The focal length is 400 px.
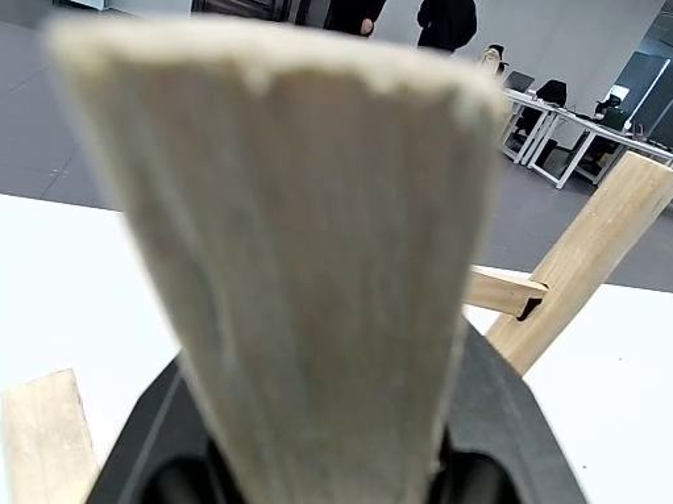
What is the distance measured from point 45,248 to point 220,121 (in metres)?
0.384

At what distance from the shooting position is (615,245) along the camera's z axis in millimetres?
187

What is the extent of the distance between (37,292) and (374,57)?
355 millimetres

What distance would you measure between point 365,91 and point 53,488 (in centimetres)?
24.2

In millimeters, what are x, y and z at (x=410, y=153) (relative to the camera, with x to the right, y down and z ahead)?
(8, -11, 46)

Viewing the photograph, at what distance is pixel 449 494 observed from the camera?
2.35 inches

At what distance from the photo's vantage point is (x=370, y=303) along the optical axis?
0.053m

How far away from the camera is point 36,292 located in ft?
1.023

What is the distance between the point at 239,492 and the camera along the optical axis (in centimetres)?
6.4

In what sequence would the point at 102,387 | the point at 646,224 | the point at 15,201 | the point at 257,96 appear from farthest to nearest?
the point at 15,201
the point at 102,387
the point at 646,224
the point at 257,96

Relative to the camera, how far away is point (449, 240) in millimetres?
49

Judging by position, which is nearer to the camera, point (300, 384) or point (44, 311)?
point (300, 384)

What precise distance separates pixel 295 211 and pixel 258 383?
0.082ft

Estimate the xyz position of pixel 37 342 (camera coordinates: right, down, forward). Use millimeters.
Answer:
(-198, 61, 276)

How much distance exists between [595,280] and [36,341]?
34.6 cm

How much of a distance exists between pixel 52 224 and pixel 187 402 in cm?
39.0

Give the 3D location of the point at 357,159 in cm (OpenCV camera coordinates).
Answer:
(0.2, -1.1, 4.6)

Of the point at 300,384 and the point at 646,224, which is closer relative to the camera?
the point at 300,384

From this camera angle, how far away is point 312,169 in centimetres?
4.7

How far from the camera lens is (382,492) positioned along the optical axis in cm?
6.0

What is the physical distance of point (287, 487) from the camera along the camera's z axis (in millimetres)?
61

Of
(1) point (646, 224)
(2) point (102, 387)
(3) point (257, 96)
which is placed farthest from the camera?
(2) point (102, 387)

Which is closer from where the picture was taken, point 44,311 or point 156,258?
point 156,258
